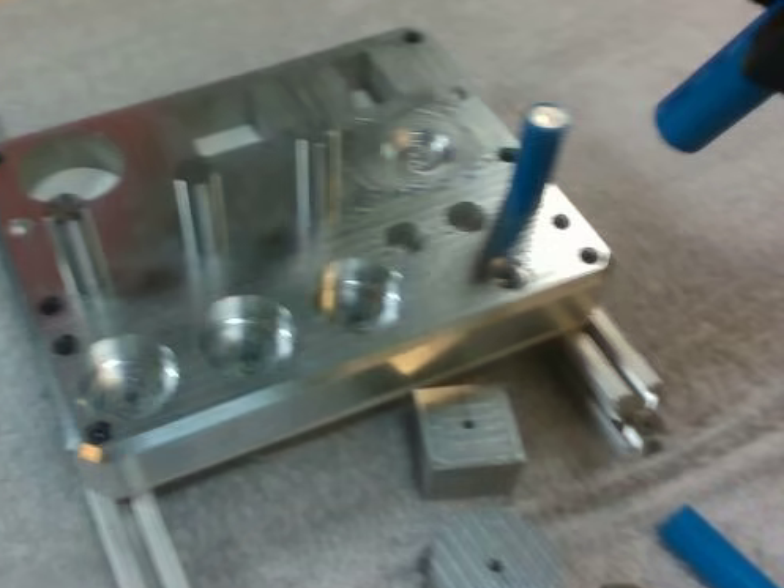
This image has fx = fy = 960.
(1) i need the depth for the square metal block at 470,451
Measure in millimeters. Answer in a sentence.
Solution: Along the camera's viewing axis, the square metal block at 470,451 is 396 mm out.
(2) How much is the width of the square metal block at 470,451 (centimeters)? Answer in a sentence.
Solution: The physical width of the square metal block at 470,451 comes out to 4.2 cm.
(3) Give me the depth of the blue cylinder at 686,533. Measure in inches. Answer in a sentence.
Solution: The blue cylinder at 686,533 appears at a camera distance of 15.4 in.
